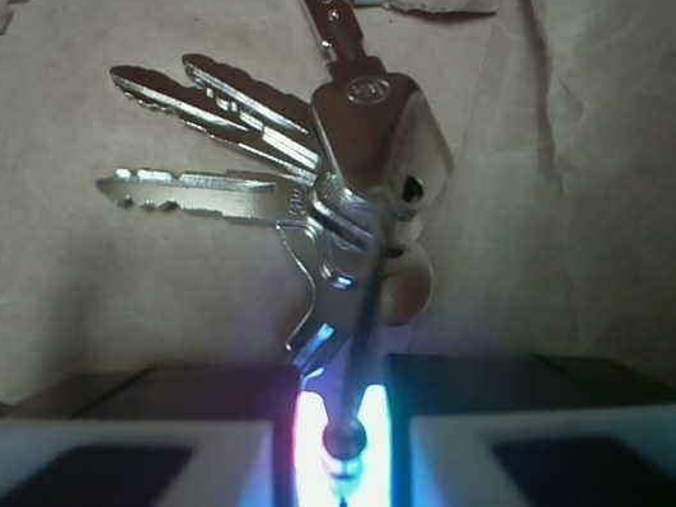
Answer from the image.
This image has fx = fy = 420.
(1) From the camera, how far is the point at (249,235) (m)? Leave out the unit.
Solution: 0.074
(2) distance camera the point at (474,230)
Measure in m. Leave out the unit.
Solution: 0.084
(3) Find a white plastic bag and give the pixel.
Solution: No white plastic bag in view
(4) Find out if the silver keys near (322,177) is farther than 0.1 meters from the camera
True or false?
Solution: False
